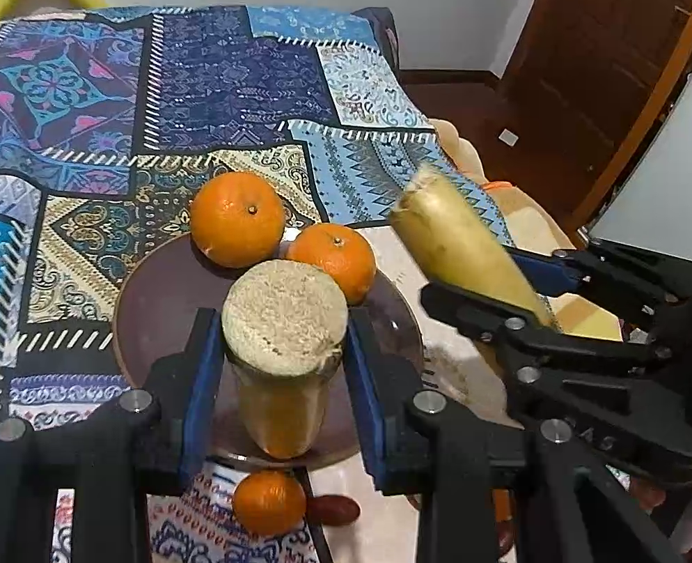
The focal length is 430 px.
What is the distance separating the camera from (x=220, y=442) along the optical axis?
0.650 feet

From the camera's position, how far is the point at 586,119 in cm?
165.2

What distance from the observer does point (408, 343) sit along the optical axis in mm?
284

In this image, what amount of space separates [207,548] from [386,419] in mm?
175

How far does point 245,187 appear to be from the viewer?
0.28 m

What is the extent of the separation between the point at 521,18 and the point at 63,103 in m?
2.17

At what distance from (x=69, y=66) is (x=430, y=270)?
1.387ft

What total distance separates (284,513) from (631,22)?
2045 mm

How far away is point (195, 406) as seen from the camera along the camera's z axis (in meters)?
0.08

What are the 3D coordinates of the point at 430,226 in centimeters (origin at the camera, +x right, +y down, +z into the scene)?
(3.6, -2.2, 17.9)

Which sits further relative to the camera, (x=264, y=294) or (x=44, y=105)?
(x=44, y=105)

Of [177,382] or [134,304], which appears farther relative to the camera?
[134,304]

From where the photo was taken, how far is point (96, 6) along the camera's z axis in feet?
2.78

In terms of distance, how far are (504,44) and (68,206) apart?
2.27 m

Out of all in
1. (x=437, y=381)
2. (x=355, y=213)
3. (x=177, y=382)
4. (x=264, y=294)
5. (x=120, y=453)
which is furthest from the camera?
(x=355, y=213)

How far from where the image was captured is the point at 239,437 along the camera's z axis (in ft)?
0.66

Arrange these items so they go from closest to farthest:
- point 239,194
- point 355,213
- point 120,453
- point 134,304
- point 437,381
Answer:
point 120,453 → point 134,304 → point 239,194 → point 437,381 → point 355,213

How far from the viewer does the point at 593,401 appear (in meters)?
0.12

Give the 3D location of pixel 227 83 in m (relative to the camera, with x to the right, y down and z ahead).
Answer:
(-0.124, -0.210, 0.411)

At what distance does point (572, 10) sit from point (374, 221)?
75.79 inches

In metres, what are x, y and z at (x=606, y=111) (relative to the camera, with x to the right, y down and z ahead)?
(1.202, -0.688, 1.553)

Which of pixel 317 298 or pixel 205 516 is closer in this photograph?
pixel 317 298

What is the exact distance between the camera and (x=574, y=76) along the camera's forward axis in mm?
1630
